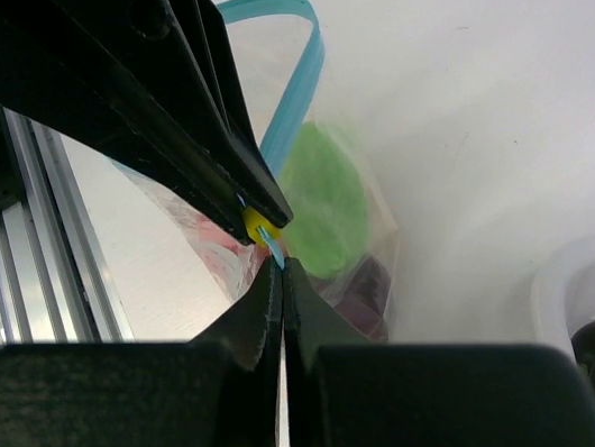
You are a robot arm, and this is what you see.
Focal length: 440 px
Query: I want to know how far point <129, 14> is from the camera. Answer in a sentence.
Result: The z-distance from the camera to point <129, 14> is 8.6 cm.
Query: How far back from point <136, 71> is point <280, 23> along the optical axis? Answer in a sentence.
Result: Point <280, 23> is more remote from the camera than point <136, 71> by 36.0 cm.
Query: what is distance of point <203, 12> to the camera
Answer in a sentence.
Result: Point <203, 12> appears at a camera distance of 13.9 cm.
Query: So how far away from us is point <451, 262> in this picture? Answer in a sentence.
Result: From the viewpoint of this photo, point <451, 262> is 32.6 cm away.
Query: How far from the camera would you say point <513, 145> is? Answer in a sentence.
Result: Seen from the camera, point <513, 145> lies at a depth of 35.1 cm.
